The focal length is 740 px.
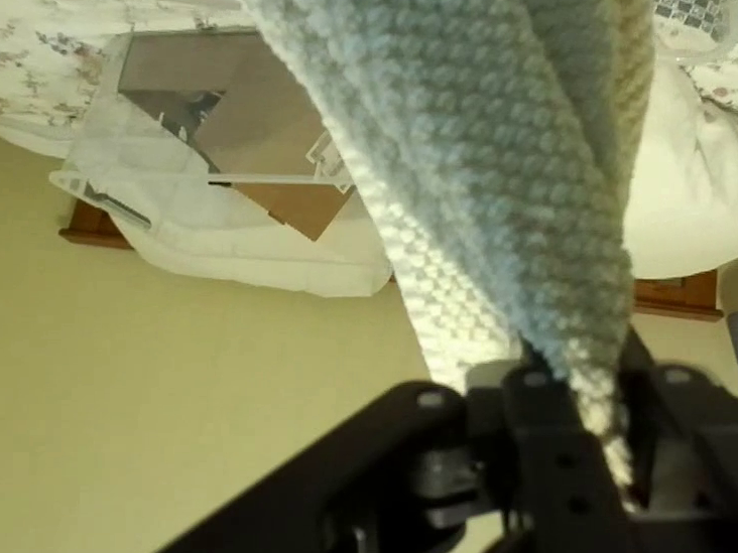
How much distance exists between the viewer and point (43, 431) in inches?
74.06

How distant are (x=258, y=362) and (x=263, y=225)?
52.4cm

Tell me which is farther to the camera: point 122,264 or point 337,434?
point 122,264

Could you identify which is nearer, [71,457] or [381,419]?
[381,419]

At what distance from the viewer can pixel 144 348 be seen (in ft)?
6.300

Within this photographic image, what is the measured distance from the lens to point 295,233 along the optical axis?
1.465 metres

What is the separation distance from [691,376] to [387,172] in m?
0.068

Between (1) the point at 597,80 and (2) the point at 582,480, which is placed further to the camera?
(1) the point at 597,80

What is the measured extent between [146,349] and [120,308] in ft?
0.422

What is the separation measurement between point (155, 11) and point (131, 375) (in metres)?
1.040

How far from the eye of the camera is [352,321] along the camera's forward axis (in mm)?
1879

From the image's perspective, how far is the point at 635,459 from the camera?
0.131 metres

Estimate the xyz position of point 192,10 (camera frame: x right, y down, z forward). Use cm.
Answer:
(-25.8, -39.3, 110.8)

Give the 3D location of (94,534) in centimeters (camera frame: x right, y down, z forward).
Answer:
(-63.5, 60.2, 181.5)

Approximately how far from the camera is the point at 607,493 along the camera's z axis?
89 mm

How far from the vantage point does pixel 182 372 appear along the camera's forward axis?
74.66 inches

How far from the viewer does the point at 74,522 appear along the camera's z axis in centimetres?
182.3

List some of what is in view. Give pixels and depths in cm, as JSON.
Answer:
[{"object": "bunched towel", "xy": [484, 89], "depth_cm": 13.4}]
